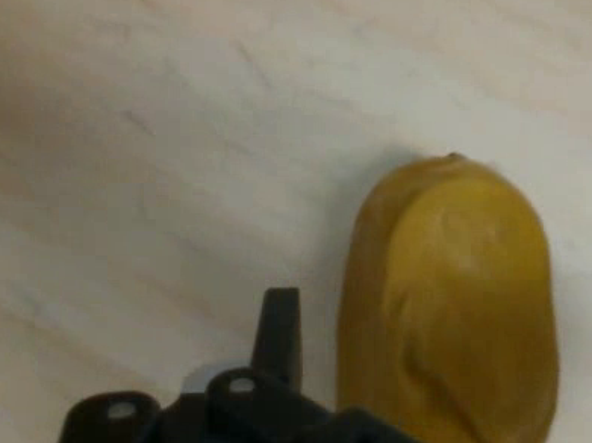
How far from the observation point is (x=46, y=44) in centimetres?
27.5

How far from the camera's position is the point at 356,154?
271 millimetres

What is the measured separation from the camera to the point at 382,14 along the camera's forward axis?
27.8 cm

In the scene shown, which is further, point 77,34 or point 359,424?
point 77,34

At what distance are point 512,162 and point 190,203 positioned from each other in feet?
0.317

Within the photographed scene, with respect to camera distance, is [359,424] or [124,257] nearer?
[359,424]

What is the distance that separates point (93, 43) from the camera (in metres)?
0.275

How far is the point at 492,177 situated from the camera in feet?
0.735

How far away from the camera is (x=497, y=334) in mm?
214

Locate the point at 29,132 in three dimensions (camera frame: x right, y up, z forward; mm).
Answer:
(-77, 26, 271)

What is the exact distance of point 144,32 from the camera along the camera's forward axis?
276 mm

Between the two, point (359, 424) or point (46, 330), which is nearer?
point (359, 424)

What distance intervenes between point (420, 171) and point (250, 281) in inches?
2.44

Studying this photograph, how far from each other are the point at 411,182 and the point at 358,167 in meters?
0.042

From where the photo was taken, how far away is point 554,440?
10.24 inches

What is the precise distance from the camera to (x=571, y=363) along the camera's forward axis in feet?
0.862

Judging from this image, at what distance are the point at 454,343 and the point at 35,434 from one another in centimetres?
12.2

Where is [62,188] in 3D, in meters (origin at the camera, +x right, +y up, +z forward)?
(-0.067, 0.010, 0.269)

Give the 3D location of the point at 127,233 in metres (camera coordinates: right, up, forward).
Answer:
(-0.048, -0.003, 0.267)

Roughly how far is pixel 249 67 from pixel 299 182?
3.8 centimetres
